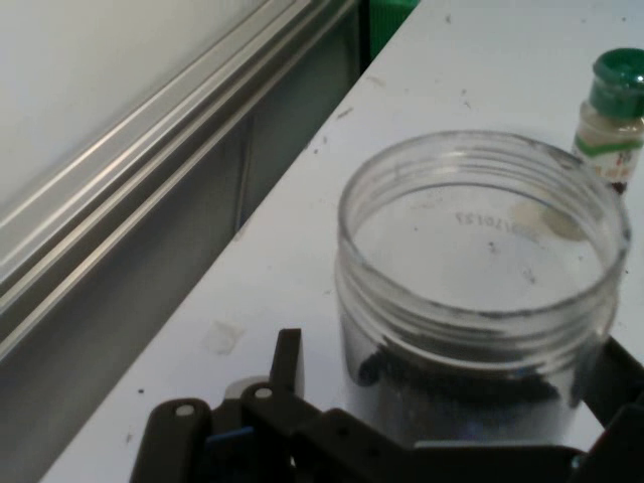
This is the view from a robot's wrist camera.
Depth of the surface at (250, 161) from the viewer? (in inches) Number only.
31.6
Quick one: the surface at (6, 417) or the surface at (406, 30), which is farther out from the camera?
surface at (406, 30)
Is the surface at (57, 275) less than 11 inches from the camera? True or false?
False.
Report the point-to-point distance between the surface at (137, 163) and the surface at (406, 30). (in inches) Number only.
11.3
